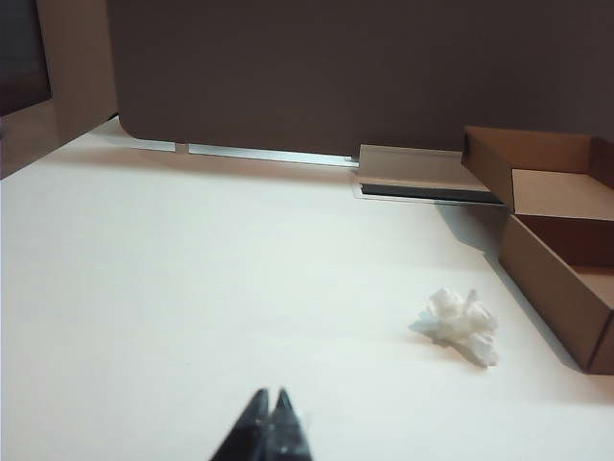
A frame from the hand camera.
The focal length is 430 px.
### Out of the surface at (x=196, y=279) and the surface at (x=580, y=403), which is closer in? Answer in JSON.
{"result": "surface at (x=580, y=403)"}

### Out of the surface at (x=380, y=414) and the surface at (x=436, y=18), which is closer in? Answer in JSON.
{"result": "surface at (x=380, y=414)"}

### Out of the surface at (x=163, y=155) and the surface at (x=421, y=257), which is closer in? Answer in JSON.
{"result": "surface at (x=421, y=257)"}

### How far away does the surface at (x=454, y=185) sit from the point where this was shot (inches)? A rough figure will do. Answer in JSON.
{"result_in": 30}

